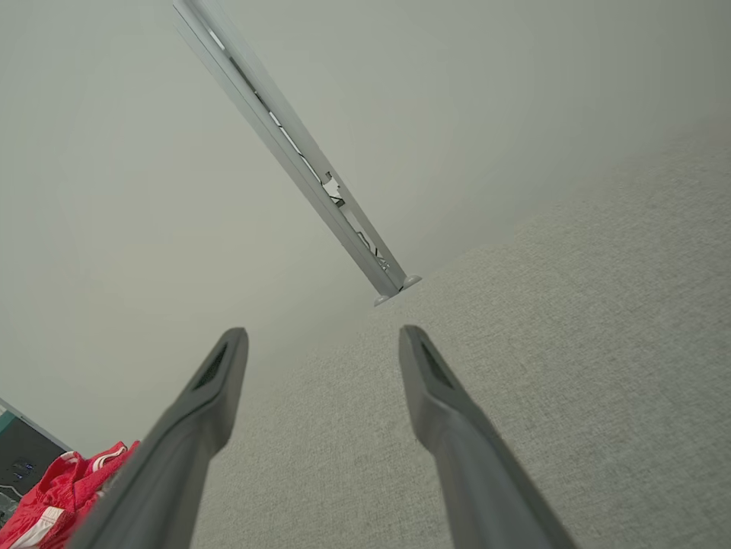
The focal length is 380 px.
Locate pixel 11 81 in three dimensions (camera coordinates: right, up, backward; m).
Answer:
(-0.603, 0.334, -0.579)

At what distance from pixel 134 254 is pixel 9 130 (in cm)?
30.0

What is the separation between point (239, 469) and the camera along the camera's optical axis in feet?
1.12

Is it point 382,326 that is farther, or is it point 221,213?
point 221,213

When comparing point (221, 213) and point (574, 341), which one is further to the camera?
point (221, 213)

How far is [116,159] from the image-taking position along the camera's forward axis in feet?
2.12

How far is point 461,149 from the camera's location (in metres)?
0.69

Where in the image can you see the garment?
(52, 502)

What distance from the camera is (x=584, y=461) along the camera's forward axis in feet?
0.64

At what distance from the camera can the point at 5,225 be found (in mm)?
672

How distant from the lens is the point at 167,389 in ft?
2.79

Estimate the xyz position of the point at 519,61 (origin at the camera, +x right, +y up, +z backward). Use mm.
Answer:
(237, 330, -636)

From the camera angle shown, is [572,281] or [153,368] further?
[153,368]

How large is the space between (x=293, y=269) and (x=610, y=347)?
59.4 cm

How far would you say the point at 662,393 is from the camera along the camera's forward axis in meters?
0.20

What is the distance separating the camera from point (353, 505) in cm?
24.1

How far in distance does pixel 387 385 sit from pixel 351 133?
1.591 ft

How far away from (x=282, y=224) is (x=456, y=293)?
0.42m
